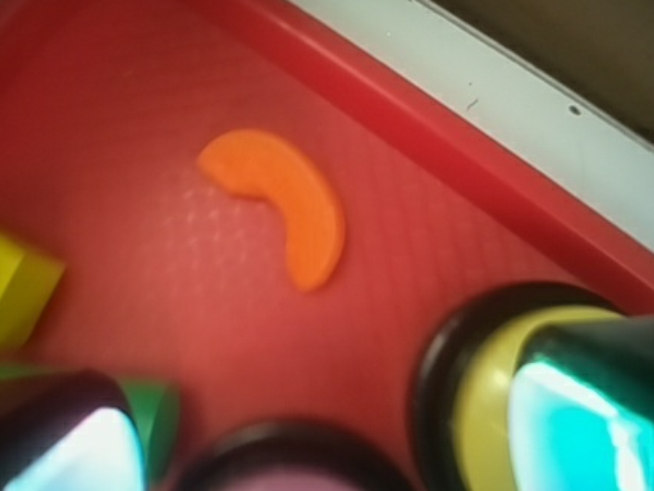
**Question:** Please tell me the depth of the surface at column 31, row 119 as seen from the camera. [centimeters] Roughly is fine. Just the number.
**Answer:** 18

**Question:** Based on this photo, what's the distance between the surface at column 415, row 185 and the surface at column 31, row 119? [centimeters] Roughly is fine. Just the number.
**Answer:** 14

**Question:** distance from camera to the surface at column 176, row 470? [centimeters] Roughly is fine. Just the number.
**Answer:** 16

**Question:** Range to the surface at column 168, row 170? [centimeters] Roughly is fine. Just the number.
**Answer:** 18

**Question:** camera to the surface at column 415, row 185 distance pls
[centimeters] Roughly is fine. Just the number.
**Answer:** 18

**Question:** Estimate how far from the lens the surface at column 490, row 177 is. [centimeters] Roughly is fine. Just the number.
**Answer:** 17

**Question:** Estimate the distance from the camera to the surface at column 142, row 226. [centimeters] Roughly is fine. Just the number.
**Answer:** 18

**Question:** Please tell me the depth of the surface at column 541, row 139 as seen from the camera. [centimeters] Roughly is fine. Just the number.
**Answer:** 19

